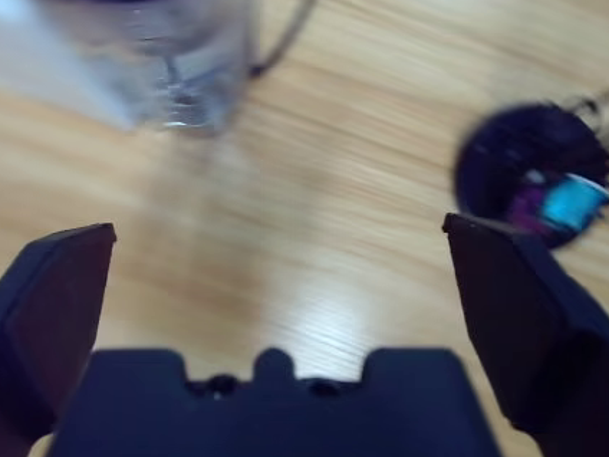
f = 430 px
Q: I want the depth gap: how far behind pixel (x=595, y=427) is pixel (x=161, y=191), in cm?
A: 23.4 cm
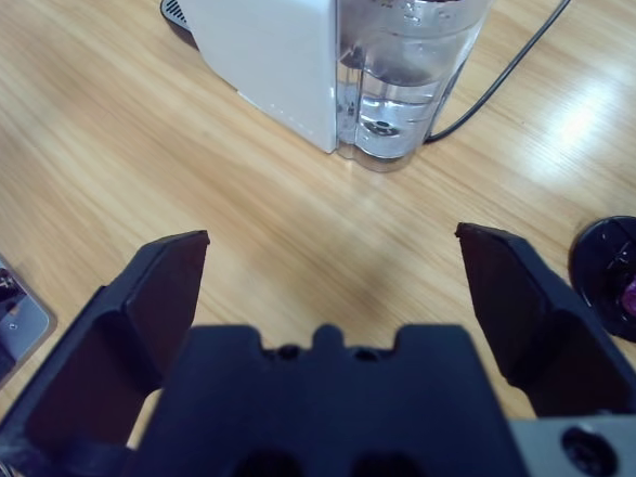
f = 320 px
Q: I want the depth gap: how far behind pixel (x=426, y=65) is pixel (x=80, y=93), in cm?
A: 16.4 cm
